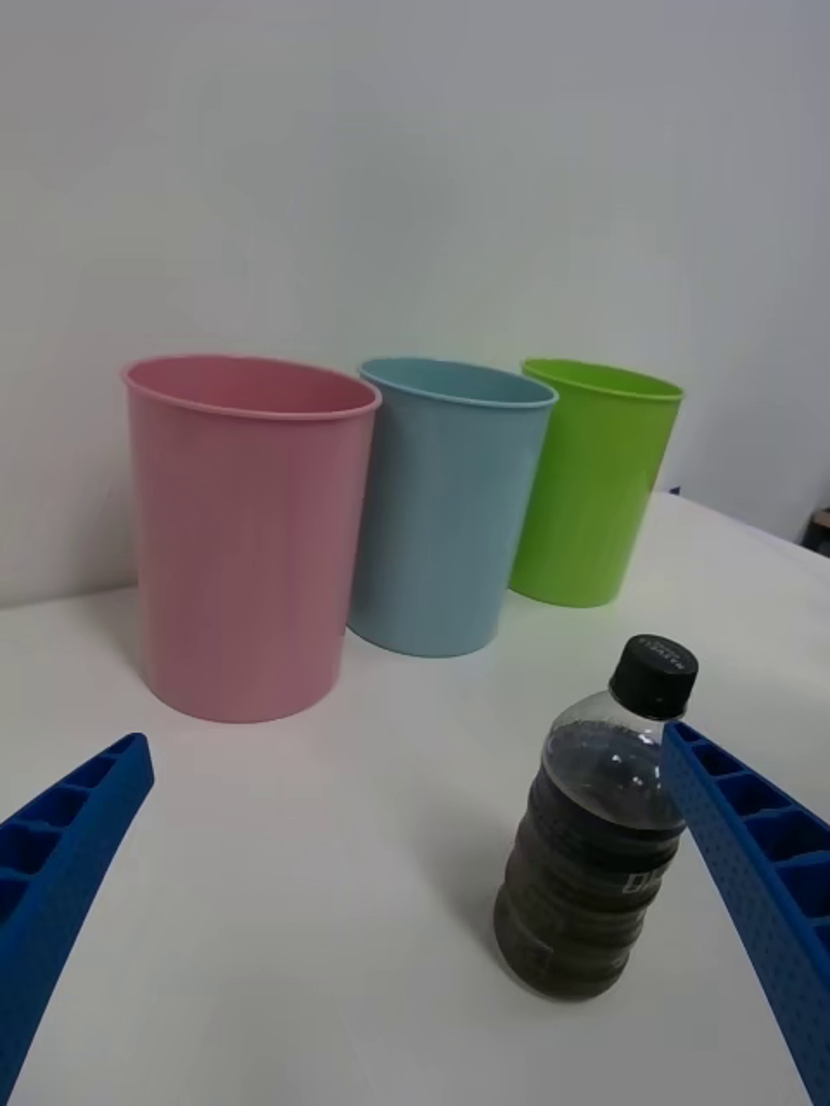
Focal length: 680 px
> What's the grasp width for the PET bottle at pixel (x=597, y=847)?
The PET bottle at pixel (x=597, y=847): about 6.5 cm.
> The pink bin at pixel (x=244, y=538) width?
I'd say 14.4 cm.
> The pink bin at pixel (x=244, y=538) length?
Around 27.1 cm, longest side.
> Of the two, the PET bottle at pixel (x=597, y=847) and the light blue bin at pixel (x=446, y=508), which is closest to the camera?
The PET bottle is closer.
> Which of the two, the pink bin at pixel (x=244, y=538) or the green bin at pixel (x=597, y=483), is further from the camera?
I'd go with the green bin.
